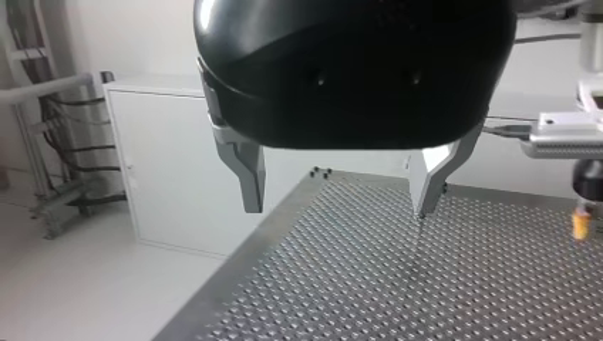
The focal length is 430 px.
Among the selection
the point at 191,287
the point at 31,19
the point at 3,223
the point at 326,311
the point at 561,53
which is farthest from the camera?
the point at 3,223

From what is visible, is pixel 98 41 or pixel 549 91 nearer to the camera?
pixel 549 91

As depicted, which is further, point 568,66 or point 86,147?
point 86,147

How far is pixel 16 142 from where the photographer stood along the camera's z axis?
7.511ft

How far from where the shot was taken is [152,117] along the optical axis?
65.28 inches

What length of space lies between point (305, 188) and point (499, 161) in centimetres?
71.8

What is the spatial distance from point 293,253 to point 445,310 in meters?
0.228

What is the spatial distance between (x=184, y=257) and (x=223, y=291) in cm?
137.8

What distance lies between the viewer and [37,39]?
1.862 m

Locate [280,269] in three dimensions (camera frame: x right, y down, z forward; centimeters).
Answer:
(-3.6, 12.1, 61.0)

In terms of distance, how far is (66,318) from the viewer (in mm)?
1541

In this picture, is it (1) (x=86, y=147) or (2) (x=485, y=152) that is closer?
(2) (x=485, y=152)

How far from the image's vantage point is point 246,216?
170.0 cm

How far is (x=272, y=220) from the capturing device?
0.742 m

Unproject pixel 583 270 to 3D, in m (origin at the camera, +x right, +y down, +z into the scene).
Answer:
(0.383, 0.120, 0.598)

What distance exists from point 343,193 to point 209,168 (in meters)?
0.943

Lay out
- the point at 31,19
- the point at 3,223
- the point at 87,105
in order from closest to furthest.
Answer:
the point at 31,19 → the point at 87,105 → the point at 3,223

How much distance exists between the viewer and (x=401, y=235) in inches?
27.32

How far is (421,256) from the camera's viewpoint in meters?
0.636

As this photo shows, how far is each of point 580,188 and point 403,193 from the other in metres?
0.416

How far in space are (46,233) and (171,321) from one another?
184.7cm

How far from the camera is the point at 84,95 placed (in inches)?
78.07

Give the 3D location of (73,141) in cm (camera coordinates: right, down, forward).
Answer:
(-114.2, -20.9, 212.6)
